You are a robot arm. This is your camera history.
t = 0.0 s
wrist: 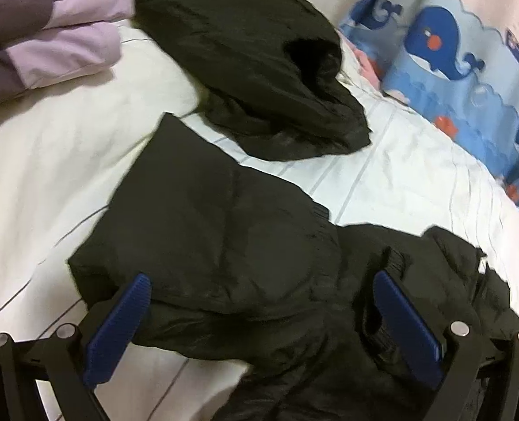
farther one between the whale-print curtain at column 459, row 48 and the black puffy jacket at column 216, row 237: The whale-print curtain.
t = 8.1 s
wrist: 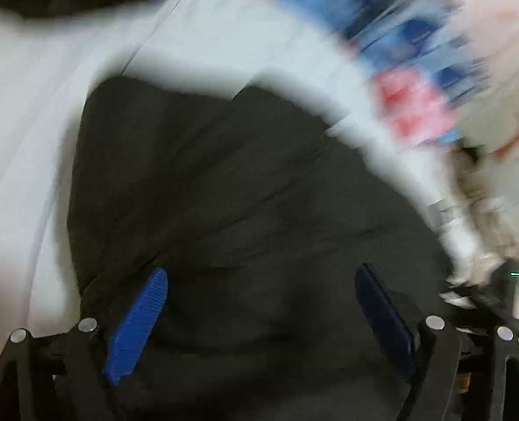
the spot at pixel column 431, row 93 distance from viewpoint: 83.4 centimetres.
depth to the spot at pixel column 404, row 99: 68.8 centimetres.
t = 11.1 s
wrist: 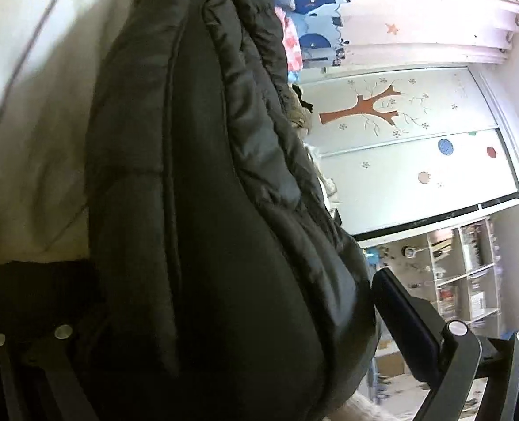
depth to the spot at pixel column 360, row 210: 167.6 centimetres.
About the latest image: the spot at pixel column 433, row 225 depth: 155.1 centimetres.
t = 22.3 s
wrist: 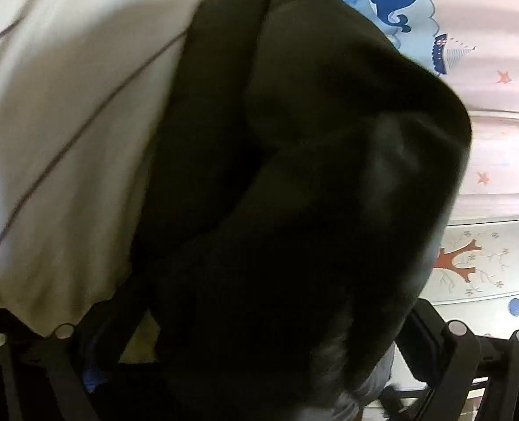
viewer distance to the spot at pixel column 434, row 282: 149.8 centimetres.
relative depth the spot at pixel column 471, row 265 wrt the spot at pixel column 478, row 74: 62.1 centimetres.
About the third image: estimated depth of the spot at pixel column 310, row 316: 7.2 centimetres.
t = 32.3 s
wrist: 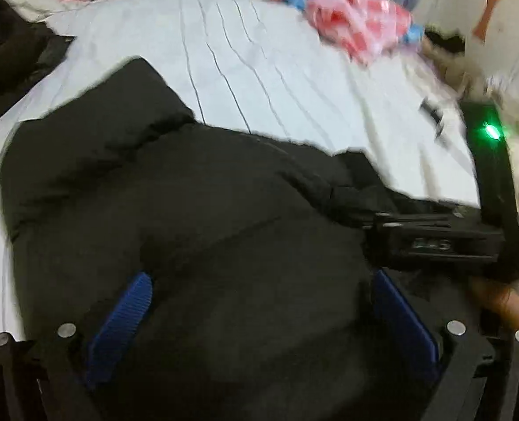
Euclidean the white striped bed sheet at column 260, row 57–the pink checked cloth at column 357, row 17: 42.1 centimetres.
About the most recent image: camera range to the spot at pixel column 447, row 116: 56.2 centimetres.
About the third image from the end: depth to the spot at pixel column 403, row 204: 161.7 centimetres.
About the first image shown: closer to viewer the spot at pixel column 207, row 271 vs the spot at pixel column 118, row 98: The spot at pixel column 207, row 271.
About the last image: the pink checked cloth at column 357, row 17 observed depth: 62.2 centimetres.
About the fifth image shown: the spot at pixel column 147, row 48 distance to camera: 42.3 centimetres.
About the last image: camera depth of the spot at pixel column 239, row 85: 40.7 centimetres.
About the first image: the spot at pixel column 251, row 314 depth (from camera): 18.5 centimetres.
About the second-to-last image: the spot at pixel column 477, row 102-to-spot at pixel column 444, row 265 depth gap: 60.8 centimetres.
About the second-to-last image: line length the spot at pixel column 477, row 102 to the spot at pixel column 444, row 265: 110.6 centimetres.
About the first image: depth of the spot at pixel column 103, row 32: 19.0 centimetres.
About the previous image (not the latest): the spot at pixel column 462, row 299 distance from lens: 132.9 centimetres.
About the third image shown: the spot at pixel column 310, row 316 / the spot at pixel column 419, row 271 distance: 227.7 centimetres.
